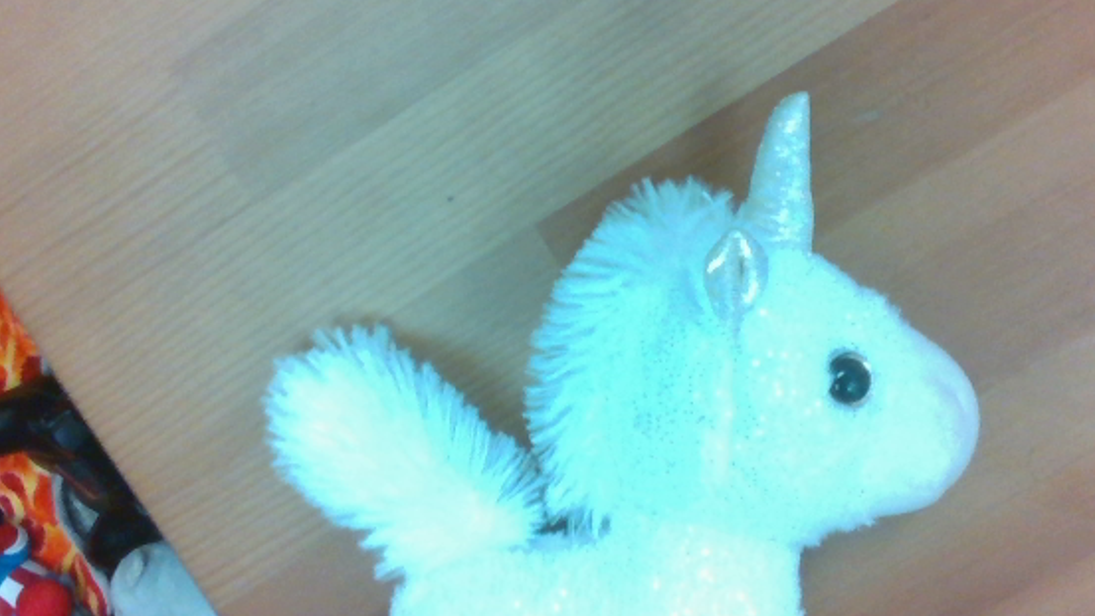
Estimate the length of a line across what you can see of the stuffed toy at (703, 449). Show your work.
Real size ≈ 13.5 cm
Opposite edges: (391, 609), (924, 338)
Apparent size = √((924 - 391)² + (609 - 338)²) = 598 px
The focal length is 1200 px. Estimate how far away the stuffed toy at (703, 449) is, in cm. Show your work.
Distance = focal length · real size / apparent size = 1200 · 13.5 / 598 = 27.1 cm
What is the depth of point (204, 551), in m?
0.31
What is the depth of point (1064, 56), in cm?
29.3
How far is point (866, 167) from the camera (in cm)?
29.6
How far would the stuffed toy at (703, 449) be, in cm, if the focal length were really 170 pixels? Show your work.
Distance = focal length · real size / apparent size = 170 · 13.5 / 598 = 3.8 cm
